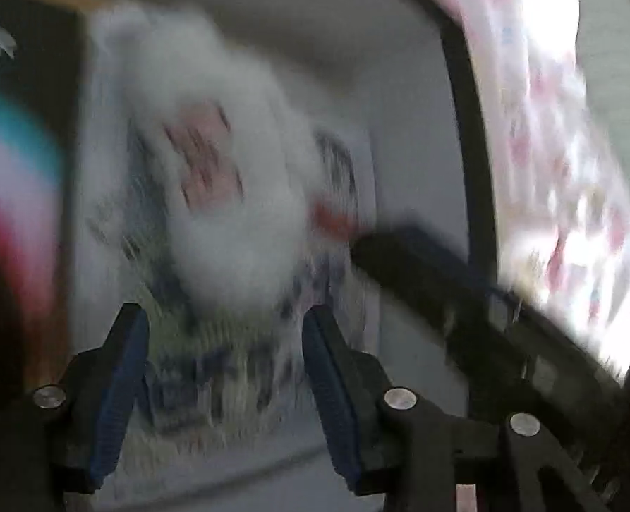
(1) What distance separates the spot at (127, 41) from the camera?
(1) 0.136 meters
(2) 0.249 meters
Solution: (1) 0.136 meters
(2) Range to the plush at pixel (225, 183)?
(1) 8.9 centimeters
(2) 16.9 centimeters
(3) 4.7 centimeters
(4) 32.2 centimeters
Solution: (2) 16.9 centimeters
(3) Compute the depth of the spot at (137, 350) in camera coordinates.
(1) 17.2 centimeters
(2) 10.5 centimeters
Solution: (2) 10.5 centimeters
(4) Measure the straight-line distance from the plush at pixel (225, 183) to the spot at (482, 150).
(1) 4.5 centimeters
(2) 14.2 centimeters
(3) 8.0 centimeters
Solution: (2) 14.2 centimeters
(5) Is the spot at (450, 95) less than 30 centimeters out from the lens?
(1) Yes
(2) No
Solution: (1) Yes
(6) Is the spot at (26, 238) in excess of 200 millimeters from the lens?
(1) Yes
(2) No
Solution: (2) No
